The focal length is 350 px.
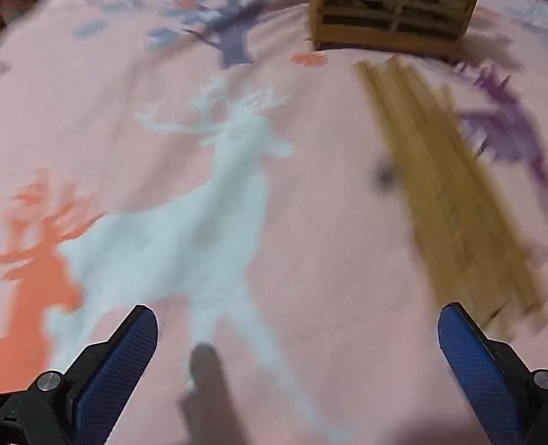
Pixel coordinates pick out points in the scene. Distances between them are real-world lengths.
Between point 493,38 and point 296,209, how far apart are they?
14.33 inches

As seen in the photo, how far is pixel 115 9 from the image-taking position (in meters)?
0.327

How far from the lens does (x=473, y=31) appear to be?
318 millimetres

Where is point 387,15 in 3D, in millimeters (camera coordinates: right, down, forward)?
(93, -174, 243)

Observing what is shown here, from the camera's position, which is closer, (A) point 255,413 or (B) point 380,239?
(A) point 255,413

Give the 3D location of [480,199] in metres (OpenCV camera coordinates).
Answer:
(0.123, -0.013, 0.180)

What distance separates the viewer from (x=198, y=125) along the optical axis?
0.208 metres

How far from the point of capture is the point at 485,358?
0.075 meters

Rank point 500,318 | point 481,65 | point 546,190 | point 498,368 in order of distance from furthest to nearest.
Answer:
point 481,65
point 546,190
point 500,318
point 498,368

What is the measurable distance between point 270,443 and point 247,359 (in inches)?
1.45

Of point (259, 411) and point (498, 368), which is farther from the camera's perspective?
point (259, 411)

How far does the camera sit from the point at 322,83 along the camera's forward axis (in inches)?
9.36

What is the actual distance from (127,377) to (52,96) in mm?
248

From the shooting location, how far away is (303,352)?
0.138m

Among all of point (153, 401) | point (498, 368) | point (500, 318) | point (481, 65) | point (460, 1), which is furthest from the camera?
point (481, 65)

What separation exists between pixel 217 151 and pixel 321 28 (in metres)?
0.152

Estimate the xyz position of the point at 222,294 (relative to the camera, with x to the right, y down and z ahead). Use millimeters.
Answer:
(-23, 32, 151)

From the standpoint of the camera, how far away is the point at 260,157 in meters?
0.195

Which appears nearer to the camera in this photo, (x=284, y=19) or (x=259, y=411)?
(x=259, y=411)

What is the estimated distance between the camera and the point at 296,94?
8.98 inches

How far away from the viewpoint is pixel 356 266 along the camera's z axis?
0.160 meters

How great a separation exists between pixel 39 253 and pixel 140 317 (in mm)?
99

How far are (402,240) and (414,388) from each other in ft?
0.245
